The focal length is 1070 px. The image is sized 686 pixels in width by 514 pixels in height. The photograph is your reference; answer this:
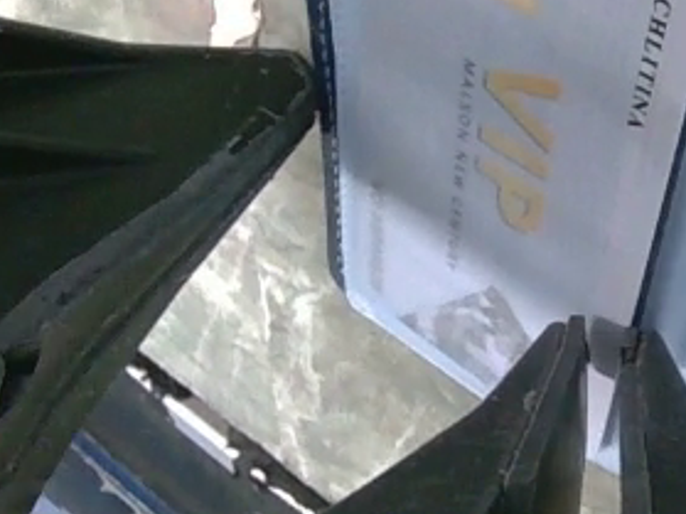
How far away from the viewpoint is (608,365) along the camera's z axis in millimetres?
150

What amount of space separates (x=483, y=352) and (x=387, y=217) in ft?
0.087

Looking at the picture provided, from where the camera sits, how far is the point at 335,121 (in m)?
0.175

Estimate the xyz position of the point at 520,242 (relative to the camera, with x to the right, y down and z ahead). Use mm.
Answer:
(25, -2, 152)

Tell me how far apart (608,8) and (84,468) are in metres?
0.320

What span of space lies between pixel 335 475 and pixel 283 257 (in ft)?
0.209

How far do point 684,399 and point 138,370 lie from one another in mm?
240

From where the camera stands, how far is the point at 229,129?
0.567ft

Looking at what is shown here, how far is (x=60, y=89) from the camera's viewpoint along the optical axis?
0.568 ft

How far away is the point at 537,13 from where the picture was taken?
12.9 cm

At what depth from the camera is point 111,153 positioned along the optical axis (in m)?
0.164

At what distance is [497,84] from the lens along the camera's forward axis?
0.459ft

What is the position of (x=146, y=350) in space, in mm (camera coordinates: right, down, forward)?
(-50, 25, 315)

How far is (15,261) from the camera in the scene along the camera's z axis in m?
0.150

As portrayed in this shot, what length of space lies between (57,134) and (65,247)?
0.022m

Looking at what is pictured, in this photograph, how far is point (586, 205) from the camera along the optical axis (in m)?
0.138

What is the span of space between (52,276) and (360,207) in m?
0.056

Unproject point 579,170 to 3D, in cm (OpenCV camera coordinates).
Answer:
(3.0, -1.1, 13.6)
